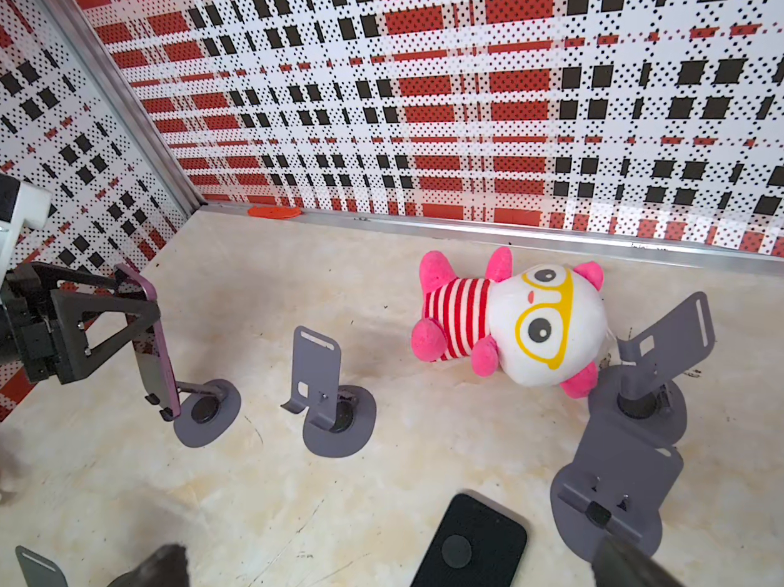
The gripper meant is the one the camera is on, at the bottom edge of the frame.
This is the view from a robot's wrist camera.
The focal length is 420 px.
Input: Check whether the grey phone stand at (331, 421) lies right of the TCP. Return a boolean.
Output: false
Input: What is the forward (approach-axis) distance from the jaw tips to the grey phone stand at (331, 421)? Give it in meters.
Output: Measured along the approach axis, the fingertips are short of the grey phone stand at (331, 421) by 0.266 m.
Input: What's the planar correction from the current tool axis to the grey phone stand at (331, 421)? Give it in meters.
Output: The alignment correction needed for the grey phone stand at (331, 421) in the gripper's own frame is 0.054 m to the left and 0.163 m down.
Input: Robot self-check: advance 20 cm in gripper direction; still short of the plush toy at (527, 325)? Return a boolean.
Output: true
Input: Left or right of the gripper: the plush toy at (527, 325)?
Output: Horizontally, the plush toy at (527, 325) is offset from the gripper to the right.
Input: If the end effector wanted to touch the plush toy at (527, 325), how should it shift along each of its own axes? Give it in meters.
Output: The TCP reaches the plush toy at (527, 325) after a tool-frame translation of 0.130 m to the right, 0.080 m down and 0.290 m forward.
